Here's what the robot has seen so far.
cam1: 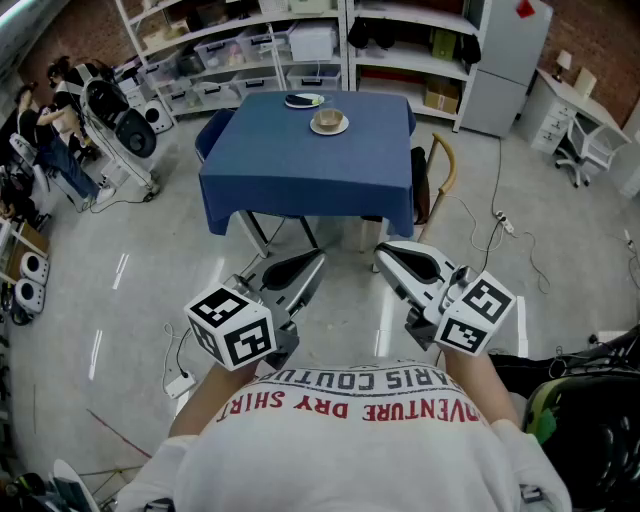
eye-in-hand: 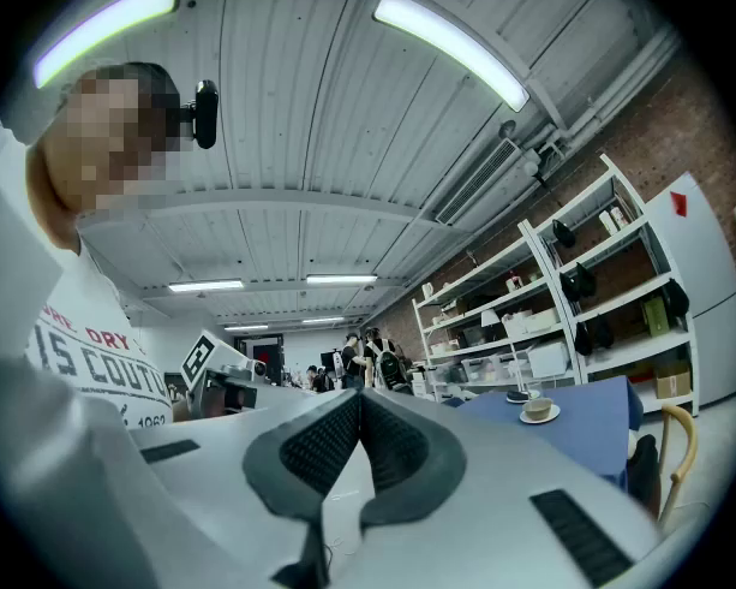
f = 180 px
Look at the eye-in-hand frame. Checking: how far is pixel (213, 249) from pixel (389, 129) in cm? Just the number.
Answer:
255
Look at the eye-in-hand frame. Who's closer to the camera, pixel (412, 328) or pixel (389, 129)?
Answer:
pixel (389, 129)
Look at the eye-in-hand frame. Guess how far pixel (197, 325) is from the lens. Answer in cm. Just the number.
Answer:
305
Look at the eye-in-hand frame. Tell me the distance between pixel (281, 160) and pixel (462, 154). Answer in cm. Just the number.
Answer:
182
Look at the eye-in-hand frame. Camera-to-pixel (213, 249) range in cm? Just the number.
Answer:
198
